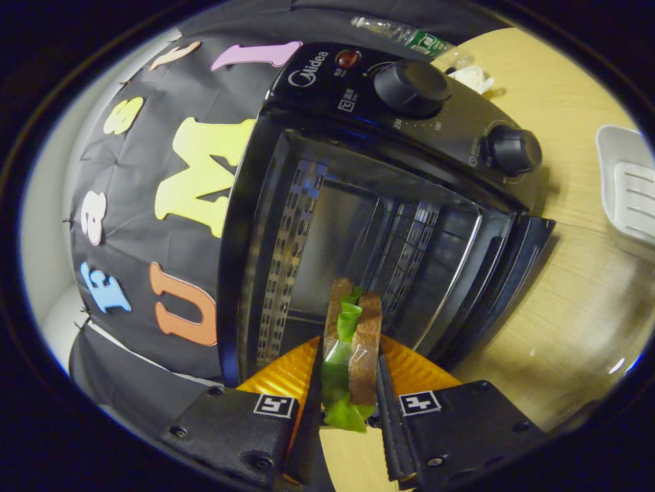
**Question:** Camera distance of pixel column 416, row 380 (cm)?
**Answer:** 7.2 cm.

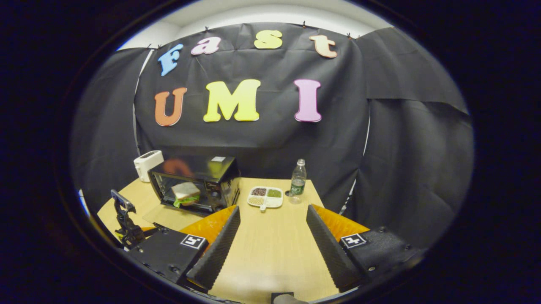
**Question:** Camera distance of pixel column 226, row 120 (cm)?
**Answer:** 75.9 cm.

